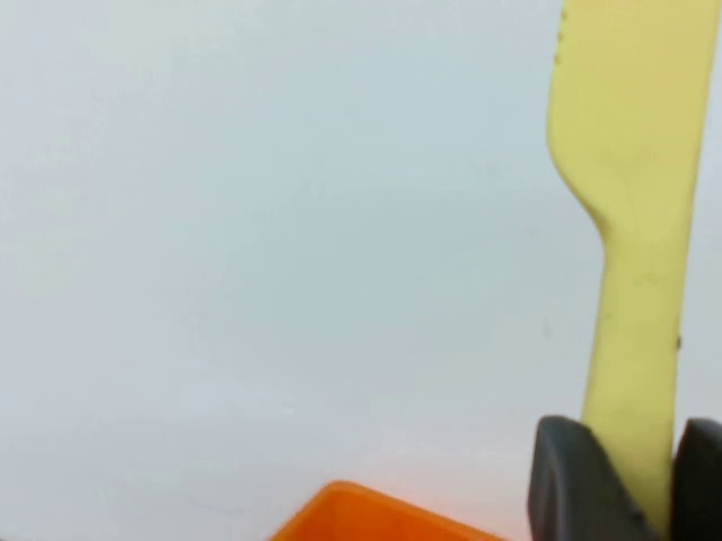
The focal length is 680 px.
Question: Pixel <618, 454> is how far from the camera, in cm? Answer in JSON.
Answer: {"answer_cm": 11.3}

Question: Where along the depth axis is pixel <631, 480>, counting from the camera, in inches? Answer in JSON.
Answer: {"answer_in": 4.5}

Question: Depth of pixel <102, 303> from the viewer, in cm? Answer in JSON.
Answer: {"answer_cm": 34.8}

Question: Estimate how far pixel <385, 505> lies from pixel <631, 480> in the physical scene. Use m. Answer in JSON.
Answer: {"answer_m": 0.196}

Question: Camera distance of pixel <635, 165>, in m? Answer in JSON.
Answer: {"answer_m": 0.115}

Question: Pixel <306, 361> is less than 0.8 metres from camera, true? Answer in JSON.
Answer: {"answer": true}

